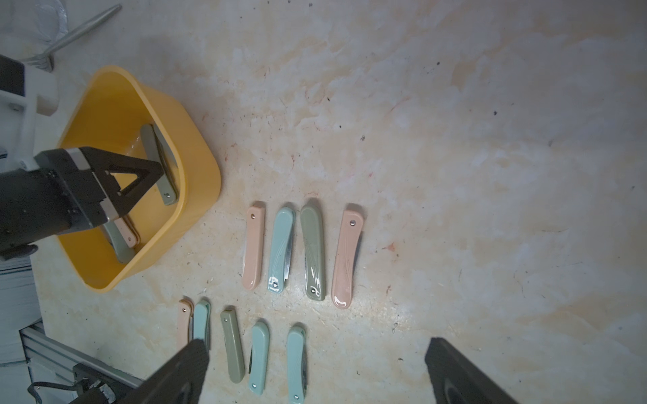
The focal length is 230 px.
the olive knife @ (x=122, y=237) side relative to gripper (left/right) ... Left
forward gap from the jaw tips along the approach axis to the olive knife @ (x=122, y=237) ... 0.216 meters
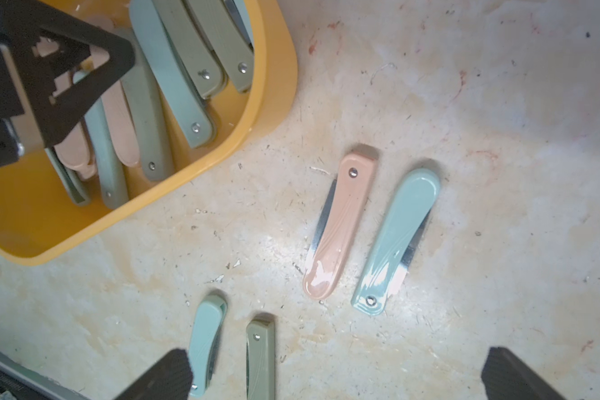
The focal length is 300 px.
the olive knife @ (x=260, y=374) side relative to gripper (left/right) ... Left
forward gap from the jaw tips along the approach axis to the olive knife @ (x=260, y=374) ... 0.087 meters
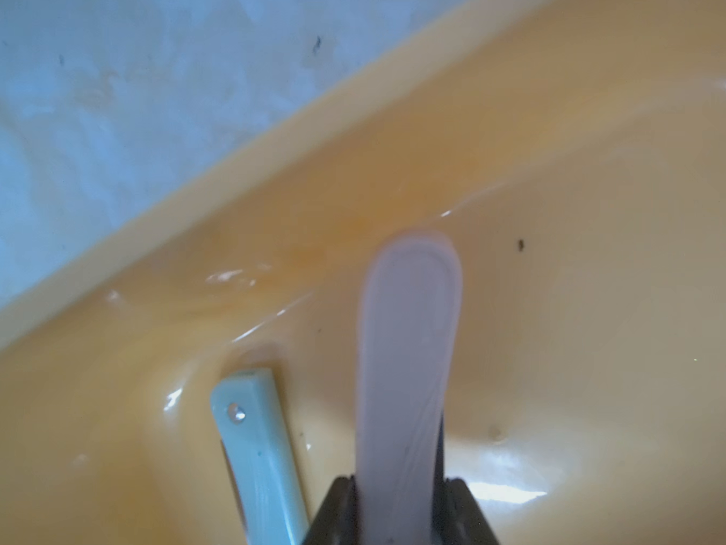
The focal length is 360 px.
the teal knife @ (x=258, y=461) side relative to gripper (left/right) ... Left
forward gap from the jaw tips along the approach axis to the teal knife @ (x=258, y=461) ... 0.015 meters
